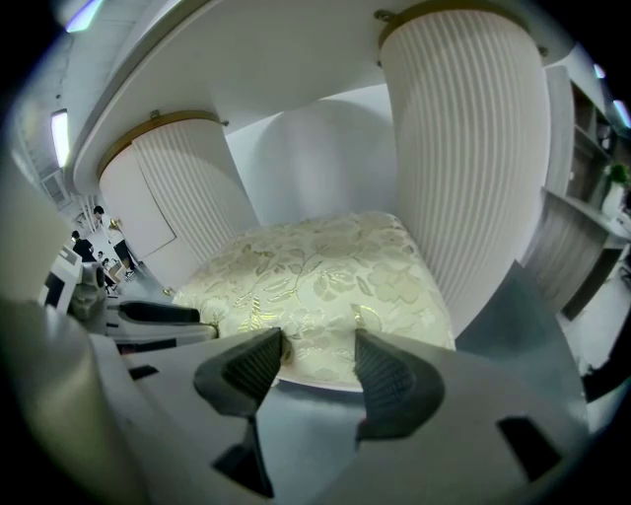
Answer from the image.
**What depth does the camera see the spot at pixel (346, 366) at?**
10.0 centimetres

**In this picture, how far from the camera is the spot at pixel (230, 156)?**
33.8 centimetres

**Depth reading at the spot at pixel (270, 130)?**
48.9 centimetres

**Quick one: depth of the spot at pixel (368, 326)?**
10.3 centimetres

**Depth of the spot at pixel (380, 309) from the viewer?**
10.8 centimetres

**What's the depth of the spot at pixel (245, 284) in this frame?**
14.1 centimetres

**What distance is the spot at pixel (200, 284) from the camera at?**
15.6 centimetres

